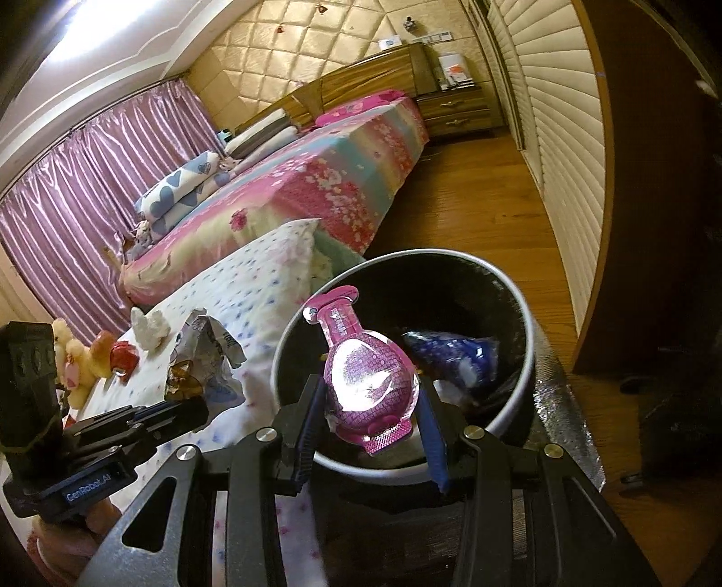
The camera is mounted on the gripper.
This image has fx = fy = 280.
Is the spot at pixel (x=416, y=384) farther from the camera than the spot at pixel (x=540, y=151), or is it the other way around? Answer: The spot at pixel (x=540, y=151).
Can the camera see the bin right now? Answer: Yes.
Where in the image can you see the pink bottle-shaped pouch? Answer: (x=367, y=379)
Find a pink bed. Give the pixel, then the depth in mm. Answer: (x=315, y=180), 727mm
